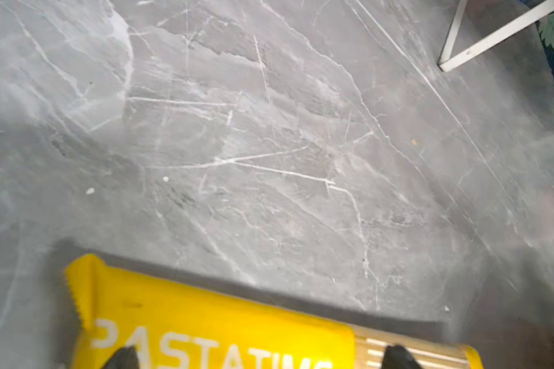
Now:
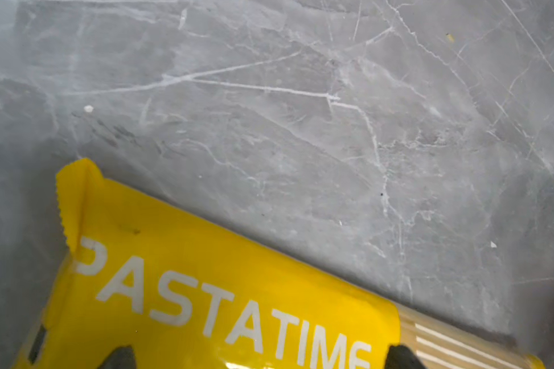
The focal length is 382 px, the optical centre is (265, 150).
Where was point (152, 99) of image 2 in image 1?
[207, 175]
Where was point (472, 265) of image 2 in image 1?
[430, 323]
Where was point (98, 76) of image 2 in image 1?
[173, 155]
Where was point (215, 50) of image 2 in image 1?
[250, 141]
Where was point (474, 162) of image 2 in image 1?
[431, 239]
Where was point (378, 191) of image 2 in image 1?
[361, 257]
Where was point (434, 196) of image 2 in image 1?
[402, 265]
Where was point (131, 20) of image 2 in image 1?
[196, 117]
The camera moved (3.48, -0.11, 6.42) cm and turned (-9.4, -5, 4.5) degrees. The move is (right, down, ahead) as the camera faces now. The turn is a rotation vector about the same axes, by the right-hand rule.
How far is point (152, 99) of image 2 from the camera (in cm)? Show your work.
In image 1: (207, 175)
Lens distortion: small
Without the rotation = (207, 175) rotated by (9.4, 5, -4.5) degrees = (240, 115)
Shift in x = 240 − 152 = 88 px
Pixels from centre = 240 − 265 = -25 px
Depth = (focal length × move right − pixels from centre × move ahead) ÷ shift = (382 × 3.48 − (-25) × 6.42) ÷ 88 = (1329.36 − (-160.5)) ÷ 88 = 1489.86 ÷ 88 = 16.9 cm
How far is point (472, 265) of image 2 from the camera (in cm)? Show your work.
In image 1: (430, 323)
Lens distortion: small, but non-square pixels can throw off triangulation
Depth by eye ≈ 24.1 cm
